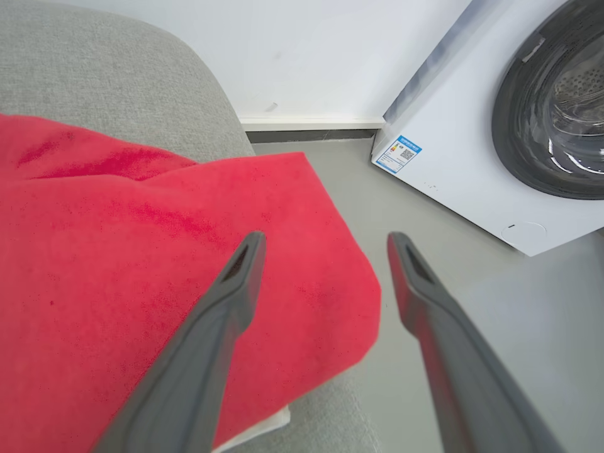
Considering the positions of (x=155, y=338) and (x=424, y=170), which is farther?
(x=424, y=170)

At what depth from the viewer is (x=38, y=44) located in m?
0.210

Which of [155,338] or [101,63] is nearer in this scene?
[155,338]

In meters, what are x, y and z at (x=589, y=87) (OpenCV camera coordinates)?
(0.529, -0.256, 0.518)

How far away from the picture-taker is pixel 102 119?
0.651 feet

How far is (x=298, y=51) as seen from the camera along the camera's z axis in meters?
0.561

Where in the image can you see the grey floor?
(523, 327)

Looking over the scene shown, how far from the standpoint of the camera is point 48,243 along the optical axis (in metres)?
0.119

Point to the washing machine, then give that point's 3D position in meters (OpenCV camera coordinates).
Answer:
(598, 94), at (0.550, -0.245, 0.519)

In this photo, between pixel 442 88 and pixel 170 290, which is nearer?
pixel 170 290

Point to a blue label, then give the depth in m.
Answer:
[396, 155], 0.795 m

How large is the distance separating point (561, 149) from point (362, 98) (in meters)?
0.458

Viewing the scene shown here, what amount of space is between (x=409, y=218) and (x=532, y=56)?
16.75 inches

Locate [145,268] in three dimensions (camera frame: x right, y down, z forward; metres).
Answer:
(-0.063, 0.017, 0.128)

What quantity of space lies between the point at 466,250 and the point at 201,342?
89.1 centimetres

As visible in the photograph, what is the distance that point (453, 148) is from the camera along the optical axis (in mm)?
724

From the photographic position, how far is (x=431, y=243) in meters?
0.790

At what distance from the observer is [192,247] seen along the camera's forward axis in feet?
0.465

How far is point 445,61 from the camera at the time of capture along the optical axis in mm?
639

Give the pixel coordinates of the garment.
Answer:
(76,282)

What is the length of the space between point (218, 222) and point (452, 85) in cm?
66.4
